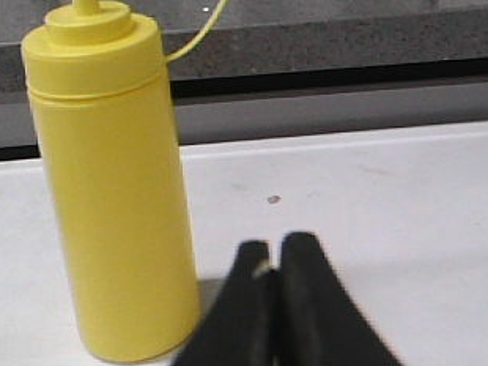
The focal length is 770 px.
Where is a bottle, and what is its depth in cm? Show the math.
Position in the image: (98, 81)
Edge pixels: (44, 163), (176, 143)
Span in pixels = √((176 - 44)² + (163 - 143)²) = 134 px
Actual span ≈ 5.9 cm
Distance from the camera = focal length · actual span / span in pixels = 770 · 5.9 / 134 = 33.9 cm
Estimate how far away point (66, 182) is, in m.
0.337
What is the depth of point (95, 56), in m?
0.319
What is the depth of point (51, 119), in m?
0.329
